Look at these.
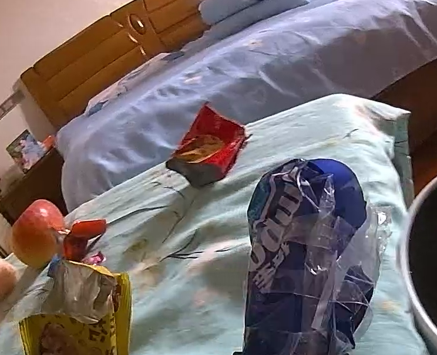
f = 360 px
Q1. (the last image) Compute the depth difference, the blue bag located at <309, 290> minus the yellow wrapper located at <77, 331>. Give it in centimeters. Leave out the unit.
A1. -5.4

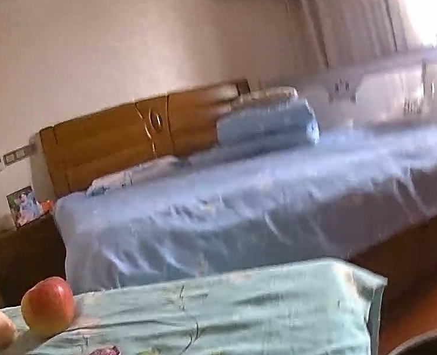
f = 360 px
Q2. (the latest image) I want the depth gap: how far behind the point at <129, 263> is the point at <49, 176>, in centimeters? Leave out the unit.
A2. 178.3

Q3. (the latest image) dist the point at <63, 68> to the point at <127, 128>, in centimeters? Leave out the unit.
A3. 72.5

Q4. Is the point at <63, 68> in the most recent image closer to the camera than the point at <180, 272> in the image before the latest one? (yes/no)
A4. No.

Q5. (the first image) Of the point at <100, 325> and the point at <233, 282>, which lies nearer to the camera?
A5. point at <100, 325>

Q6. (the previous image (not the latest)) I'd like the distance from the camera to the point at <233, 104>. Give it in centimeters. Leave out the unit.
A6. 65.9

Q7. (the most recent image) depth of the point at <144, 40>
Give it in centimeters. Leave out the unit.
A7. 277.7

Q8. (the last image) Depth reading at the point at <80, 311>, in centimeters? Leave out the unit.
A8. 53.1

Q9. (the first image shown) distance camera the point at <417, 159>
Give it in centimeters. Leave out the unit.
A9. 97.6

